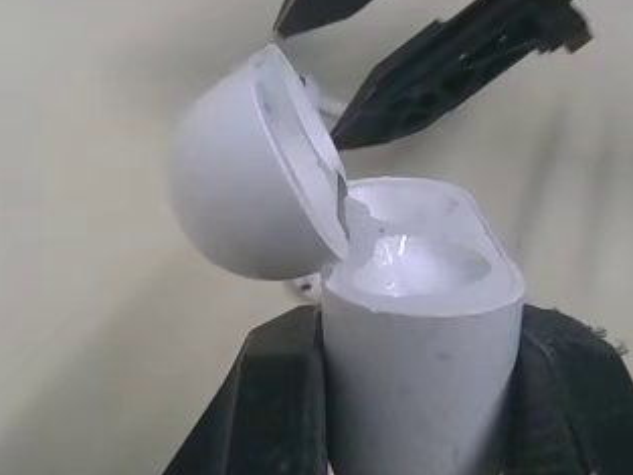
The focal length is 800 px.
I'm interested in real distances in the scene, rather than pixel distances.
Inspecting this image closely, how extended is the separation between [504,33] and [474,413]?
0.173 metres

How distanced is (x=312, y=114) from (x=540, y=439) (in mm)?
41

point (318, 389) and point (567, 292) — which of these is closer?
point (318, 389)

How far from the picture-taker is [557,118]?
14.62 inches

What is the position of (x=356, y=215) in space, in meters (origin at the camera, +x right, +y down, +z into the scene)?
(0.004, -0.002, 0.086)

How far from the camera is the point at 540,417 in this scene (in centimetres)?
7.2

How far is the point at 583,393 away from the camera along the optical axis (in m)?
0.070

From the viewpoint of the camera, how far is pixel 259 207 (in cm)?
7.8

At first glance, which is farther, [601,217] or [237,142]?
[601,217]

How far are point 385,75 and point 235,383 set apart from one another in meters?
0.173

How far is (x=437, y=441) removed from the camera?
2.98 inches

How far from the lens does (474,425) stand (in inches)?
3.00

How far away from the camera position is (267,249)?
8.1 centimetres

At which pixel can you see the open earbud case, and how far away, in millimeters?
(415, 385), 75 millimeters

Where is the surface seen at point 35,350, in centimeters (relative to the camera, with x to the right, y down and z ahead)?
(-6.5, 2.6, 18.6)

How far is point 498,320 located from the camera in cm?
7.5

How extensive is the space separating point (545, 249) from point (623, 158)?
10.6 centimetres

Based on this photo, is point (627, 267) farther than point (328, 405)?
Yes
